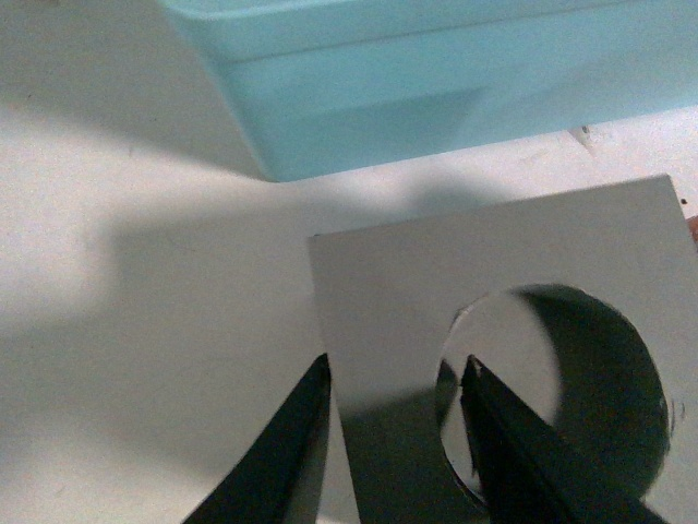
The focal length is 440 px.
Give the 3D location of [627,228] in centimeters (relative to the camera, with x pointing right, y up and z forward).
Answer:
(6.3, 0.9, 9.7)

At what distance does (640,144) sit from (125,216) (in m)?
0.23

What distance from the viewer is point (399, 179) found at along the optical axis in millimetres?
187

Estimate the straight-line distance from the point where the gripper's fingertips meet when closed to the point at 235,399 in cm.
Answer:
8.7

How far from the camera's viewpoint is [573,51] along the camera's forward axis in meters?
0.12

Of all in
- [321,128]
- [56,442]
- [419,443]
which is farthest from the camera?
[56,442]

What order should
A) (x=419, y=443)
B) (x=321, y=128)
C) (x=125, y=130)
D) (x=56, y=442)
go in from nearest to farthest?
(x=419, y=443) → (x=321, y=128) → (x=56, y=442) → (x=125, y=130)

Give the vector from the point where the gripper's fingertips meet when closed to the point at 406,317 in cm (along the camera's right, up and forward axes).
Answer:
(0.3, 1.1, -1.0)

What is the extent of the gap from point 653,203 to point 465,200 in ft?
0.30

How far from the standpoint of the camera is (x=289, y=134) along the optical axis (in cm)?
13.7

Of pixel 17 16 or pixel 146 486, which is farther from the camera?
pixel 17 16

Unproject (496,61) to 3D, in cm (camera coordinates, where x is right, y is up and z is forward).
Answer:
(4.1, 5.7, 11.9)

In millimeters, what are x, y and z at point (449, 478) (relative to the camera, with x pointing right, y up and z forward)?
(20, -41, 85)

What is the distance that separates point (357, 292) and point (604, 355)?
0.06 meters

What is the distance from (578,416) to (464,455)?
0.03 metres

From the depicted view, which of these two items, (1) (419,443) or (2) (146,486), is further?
(2) (146,486)

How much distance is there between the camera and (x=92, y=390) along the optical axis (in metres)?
0.16

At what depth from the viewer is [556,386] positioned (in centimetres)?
10.6

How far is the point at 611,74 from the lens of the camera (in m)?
0.14

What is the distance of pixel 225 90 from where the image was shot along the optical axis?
109mm

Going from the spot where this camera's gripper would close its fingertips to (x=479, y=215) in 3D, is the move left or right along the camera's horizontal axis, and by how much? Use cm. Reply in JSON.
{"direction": "right", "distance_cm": 2.0}

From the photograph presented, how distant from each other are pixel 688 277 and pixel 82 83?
0.23 meters

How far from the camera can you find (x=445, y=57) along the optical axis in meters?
0.11

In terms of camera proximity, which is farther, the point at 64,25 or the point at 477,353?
the point at 64,25

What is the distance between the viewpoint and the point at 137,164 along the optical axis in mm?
183

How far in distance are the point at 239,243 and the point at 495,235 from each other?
4.44 inches

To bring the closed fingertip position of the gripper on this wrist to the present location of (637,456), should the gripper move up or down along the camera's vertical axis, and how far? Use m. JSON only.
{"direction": "down", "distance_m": 0.020}
